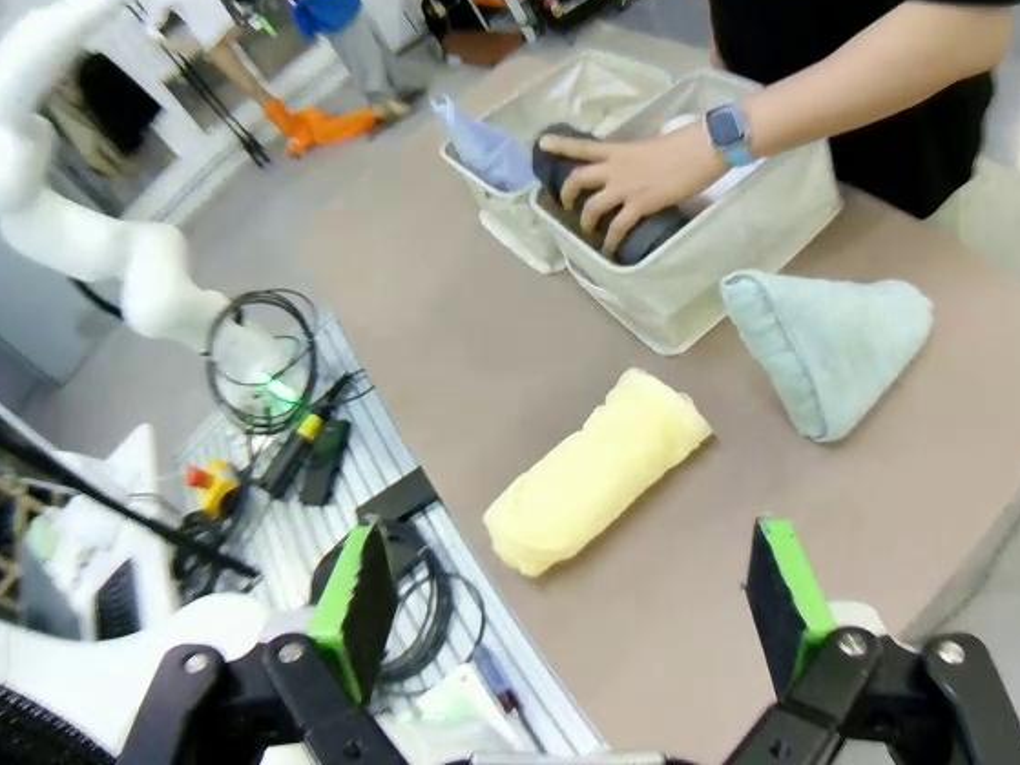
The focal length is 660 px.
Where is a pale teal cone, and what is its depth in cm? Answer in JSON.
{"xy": [823, 347], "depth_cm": 50.0}
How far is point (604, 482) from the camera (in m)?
0.579
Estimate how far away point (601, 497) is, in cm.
57.8
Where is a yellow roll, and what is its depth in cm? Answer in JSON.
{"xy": [595, 470], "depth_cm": 58.3}
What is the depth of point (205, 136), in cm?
364.1
